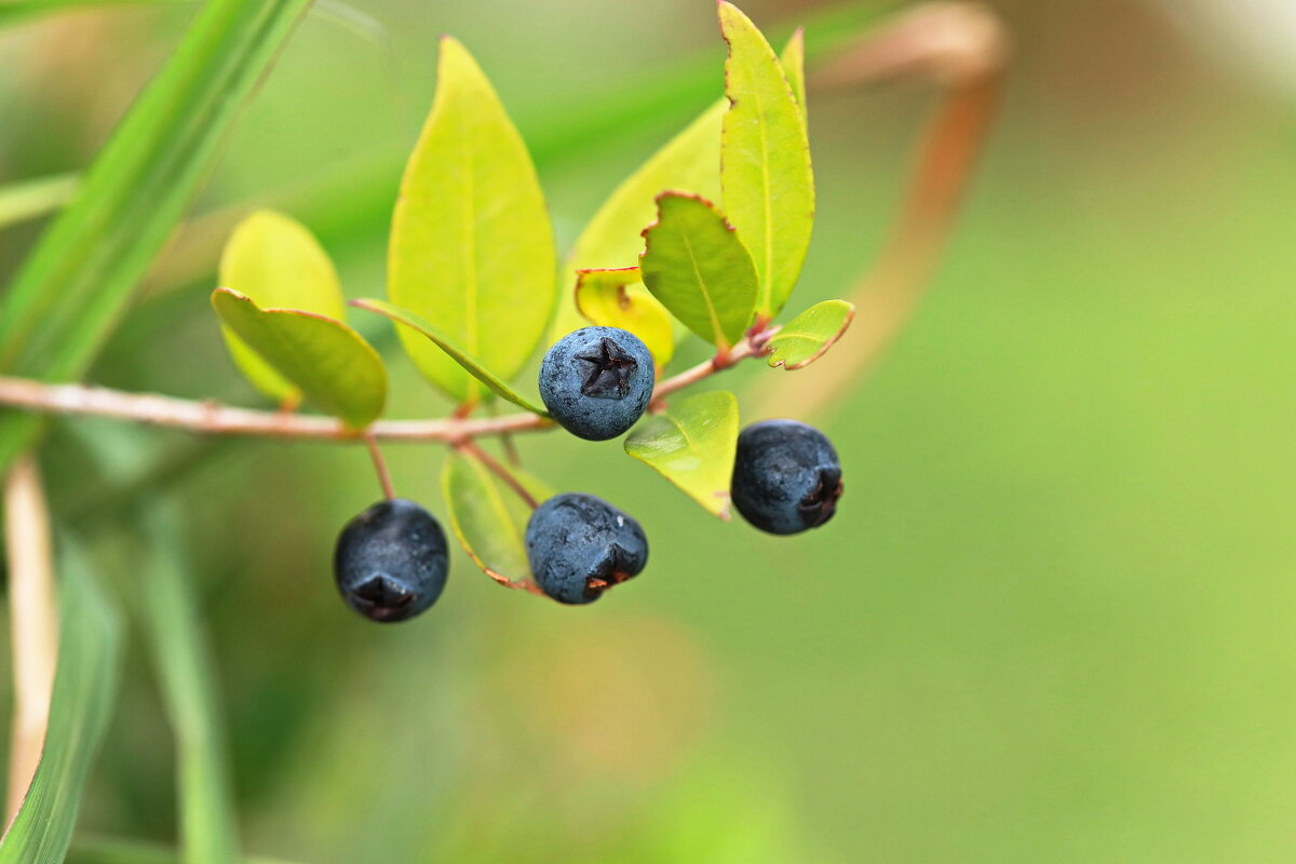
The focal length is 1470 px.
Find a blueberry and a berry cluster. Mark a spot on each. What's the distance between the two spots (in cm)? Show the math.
Blueberry: at (582, 547), depth ~ 10.3 cm
Berry cluster: at (575, 521), depth ~ 10.4 cm
Offset in the image plane ~ 0.2 cm
Depth offset = 10.4 - 10.3 = 0.1 cm
Straight-line distance = sqrt(offset in the image plane**2 + depth offset**2) = sqrt(0.2**2 + 0.1**2) = 0.2 cm
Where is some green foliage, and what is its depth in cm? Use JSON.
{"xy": [471, 234], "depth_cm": 11.2}
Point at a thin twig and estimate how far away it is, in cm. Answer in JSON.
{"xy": [498, 470], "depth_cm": 11.4}
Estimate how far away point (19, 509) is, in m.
0.14
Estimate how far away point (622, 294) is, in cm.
11.0
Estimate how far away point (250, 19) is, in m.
0.12
